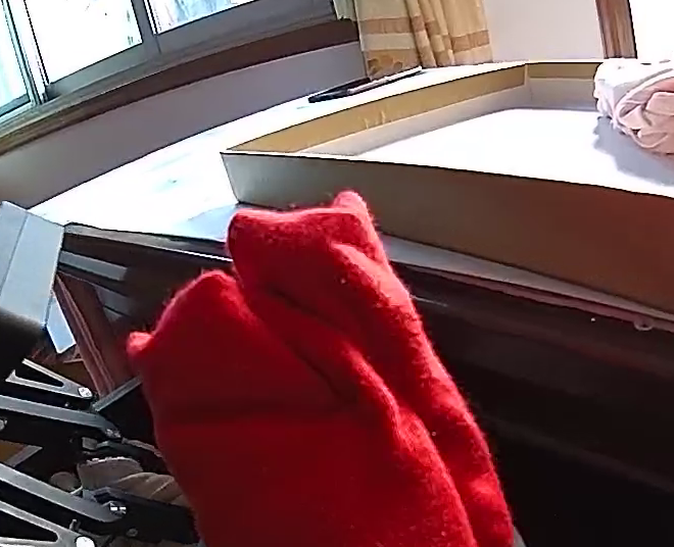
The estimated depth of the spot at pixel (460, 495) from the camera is 9.6 cm.
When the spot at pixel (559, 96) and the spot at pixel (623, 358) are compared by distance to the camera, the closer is the spot at pixel (623, 358).
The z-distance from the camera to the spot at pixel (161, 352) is 10.1 cm.
